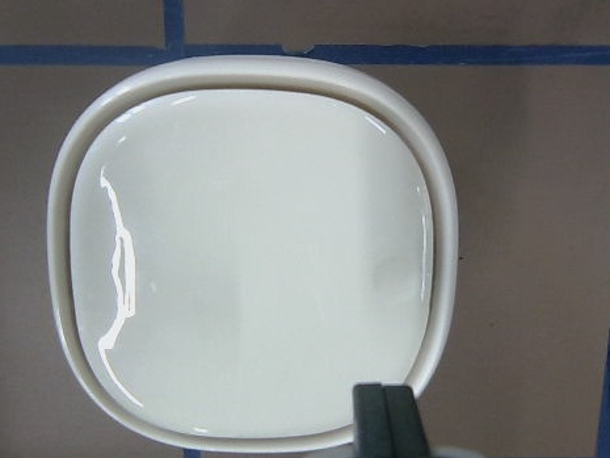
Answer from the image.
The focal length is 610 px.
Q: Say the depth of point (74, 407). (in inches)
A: That's 14.3 in.
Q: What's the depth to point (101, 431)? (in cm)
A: I'd estimate 36.7 cm.
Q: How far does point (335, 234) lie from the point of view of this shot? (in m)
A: Looks like 0.188 m.
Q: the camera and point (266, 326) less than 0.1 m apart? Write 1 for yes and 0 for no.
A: 0
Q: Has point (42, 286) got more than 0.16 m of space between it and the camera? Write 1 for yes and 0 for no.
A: 1
